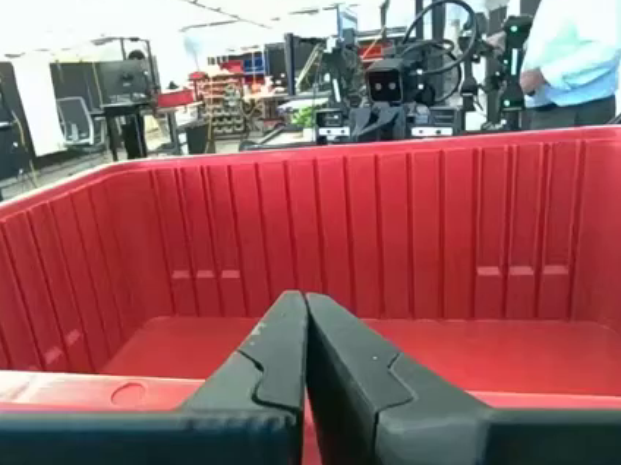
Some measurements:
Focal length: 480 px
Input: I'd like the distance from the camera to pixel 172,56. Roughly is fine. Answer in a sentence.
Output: The distance between the lens and pixel 172,56 is 5410 mm.
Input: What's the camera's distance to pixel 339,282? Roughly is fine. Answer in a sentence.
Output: Looking through the camera, pixel 339,282 is about 520 mm away.
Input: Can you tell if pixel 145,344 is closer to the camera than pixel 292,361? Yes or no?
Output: no
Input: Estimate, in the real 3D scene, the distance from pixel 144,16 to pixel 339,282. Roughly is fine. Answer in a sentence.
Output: Pixel 339,282 lies at a distance from pixel 144,16 of about 5712 mm.
